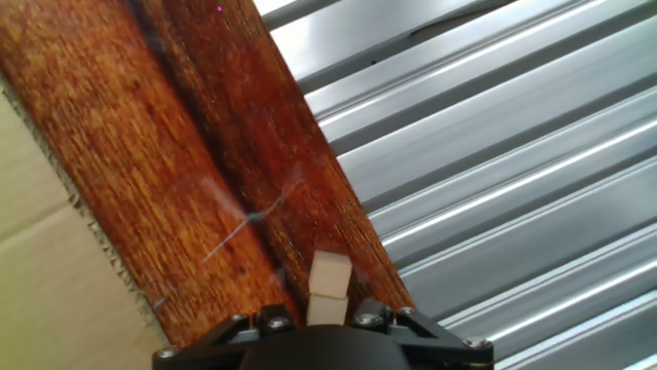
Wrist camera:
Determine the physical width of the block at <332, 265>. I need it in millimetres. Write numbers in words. twenty-one millimetres
